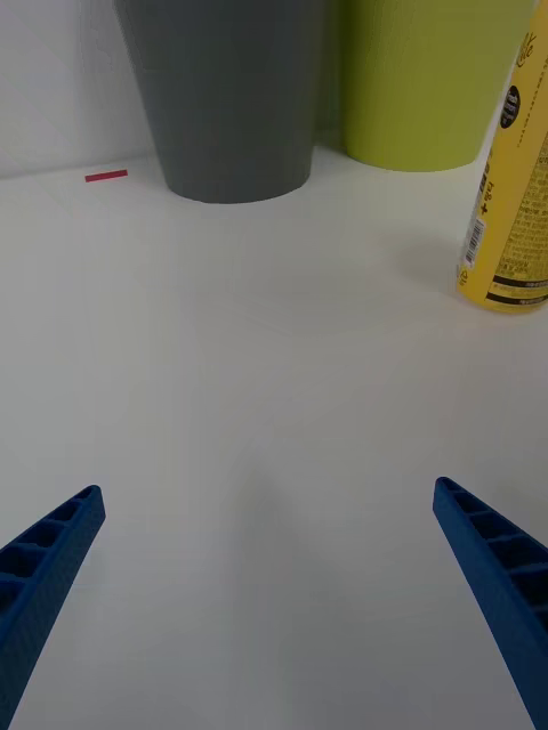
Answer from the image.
- camera range to the surface at (164, 424): 9.2 inches
- the surface at (143, 41) distance from viewpoint: 13.8 inches
- farther from viewpoint the surface at (481, 46) vs the surface at (86, 463): The surface at (481, 46)
- the surface at (39, 99) vs the surface at (163, 116) nearer: The surface at (163, 116)
- the surface at (77, 54) camera depth: 17.8 inches
- the surface at (164, 424) → the surface at (481, 46) length: 16.5 inches
